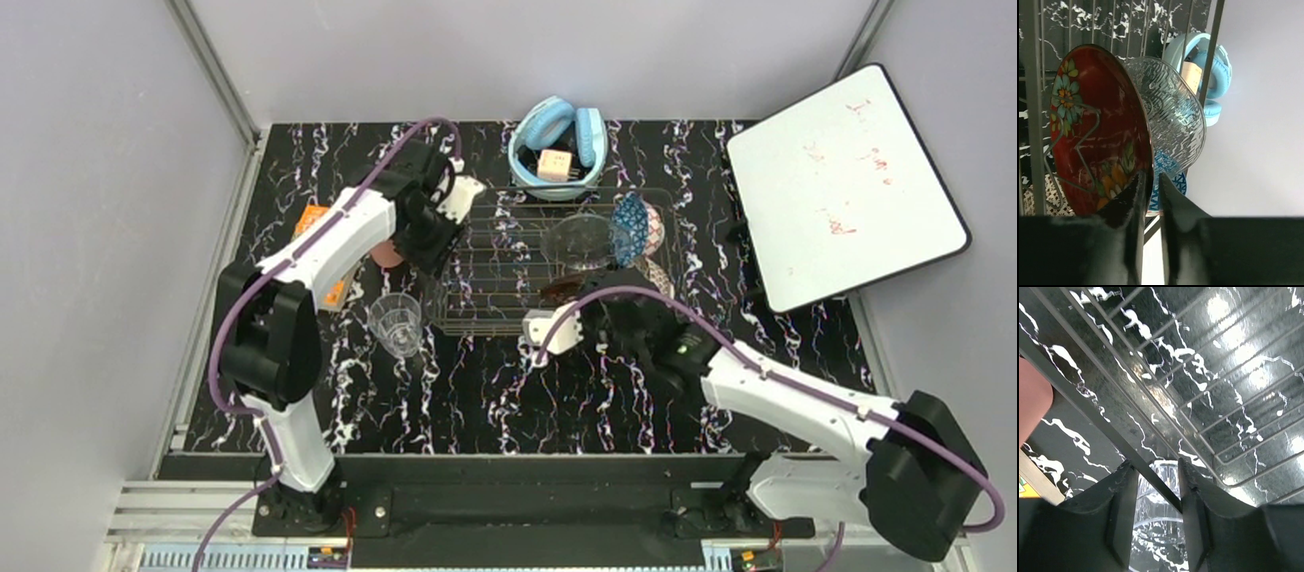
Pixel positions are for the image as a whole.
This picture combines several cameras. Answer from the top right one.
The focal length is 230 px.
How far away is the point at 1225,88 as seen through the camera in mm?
520

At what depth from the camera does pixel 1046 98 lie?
24.1 centimetres

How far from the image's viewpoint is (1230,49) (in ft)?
1.826

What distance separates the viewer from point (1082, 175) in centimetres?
19.7

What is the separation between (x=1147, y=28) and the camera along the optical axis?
1.166 feet

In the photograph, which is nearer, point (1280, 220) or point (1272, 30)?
point (1280, 220)

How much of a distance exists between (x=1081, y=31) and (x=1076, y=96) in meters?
0.114

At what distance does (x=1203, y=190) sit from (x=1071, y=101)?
556 mm

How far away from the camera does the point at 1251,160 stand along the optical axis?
0.589m

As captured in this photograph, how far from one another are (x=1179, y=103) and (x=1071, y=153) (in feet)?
0.399

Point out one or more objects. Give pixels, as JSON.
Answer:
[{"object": "dish rack", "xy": [1036, 119]}]

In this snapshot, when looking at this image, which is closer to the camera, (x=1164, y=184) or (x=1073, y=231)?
(x=1073, y=231)

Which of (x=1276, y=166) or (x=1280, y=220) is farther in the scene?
(x=1276, y=166)

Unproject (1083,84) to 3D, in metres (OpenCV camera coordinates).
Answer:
(-0.061, -0.045, 0.181)

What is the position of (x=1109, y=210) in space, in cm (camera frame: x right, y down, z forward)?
(-1.9, 2.4, 8.3)

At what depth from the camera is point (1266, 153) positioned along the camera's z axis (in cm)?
56.6

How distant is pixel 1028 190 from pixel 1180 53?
1.031 feet

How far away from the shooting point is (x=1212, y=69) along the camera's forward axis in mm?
492
